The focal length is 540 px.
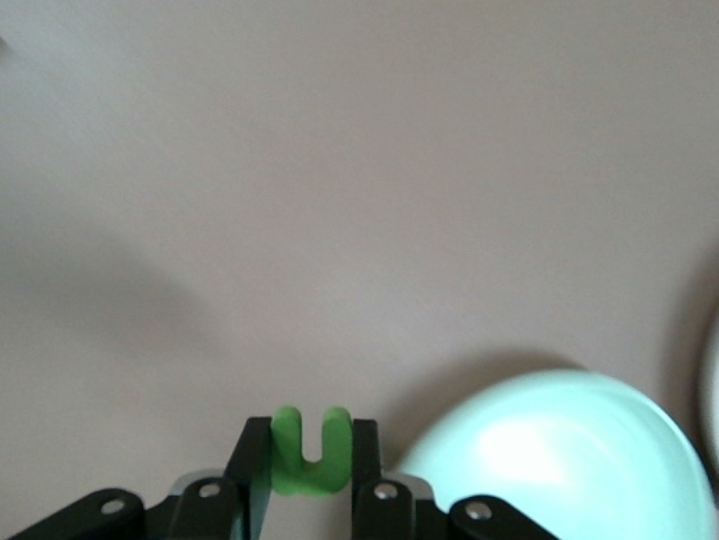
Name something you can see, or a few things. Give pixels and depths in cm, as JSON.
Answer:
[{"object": "green letter", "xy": [310, 476], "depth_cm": 14.4}]

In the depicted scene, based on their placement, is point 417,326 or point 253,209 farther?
point 417,326

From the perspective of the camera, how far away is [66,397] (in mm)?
225

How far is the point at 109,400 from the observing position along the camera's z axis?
0.754 feet

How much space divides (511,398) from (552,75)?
16.8 centimetres

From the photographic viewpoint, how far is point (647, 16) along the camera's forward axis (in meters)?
0.295

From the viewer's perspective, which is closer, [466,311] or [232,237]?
[232,237]

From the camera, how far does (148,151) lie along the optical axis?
0.746 ft

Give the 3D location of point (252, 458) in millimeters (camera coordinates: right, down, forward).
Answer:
(-27, 48, 137)

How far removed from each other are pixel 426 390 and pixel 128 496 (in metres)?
0.178

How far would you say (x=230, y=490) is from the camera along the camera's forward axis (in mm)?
118

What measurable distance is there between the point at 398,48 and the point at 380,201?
0.241 ft

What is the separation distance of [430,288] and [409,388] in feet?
0.166

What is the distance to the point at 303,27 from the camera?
9.56 inches

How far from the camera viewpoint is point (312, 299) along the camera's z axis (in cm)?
25.2

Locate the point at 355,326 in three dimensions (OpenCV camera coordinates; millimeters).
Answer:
(-2, 27, 259)

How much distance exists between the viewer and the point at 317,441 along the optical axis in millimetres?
256

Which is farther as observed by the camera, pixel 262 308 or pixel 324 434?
pixel 262 308
